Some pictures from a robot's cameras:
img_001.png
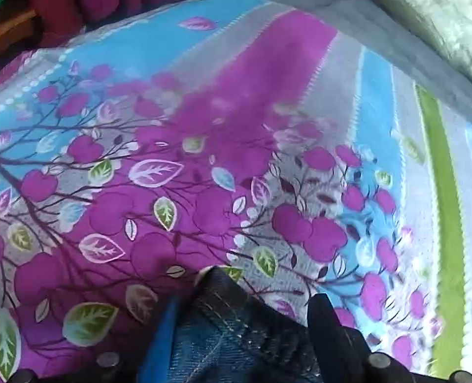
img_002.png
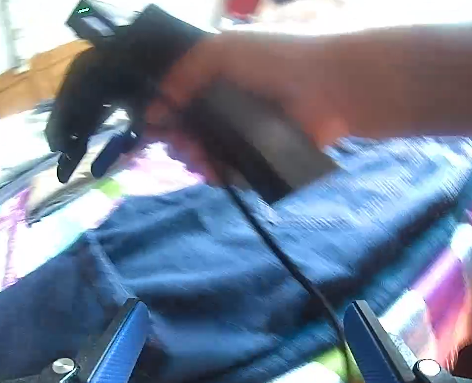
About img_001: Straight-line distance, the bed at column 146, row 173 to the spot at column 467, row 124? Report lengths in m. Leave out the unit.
0.486

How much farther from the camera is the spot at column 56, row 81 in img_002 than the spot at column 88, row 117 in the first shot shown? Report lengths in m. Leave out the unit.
1.348

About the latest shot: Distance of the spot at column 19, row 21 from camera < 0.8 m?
no

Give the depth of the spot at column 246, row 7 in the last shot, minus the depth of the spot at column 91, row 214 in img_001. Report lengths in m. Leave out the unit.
1.735

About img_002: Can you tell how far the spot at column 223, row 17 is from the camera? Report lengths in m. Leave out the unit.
1.983

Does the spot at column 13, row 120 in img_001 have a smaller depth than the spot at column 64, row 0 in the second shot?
yes

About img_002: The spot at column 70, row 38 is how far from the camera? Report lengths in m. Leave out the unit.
1.512

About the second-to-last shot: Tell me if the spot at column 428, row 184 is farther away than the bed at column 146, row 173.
yes

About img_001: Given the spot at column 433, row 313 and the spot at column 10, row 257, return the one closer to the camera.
spot at column 10, row 257

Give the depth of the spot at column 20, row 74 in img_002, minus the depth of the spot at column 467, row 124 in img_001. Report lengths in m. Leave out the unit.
0.987

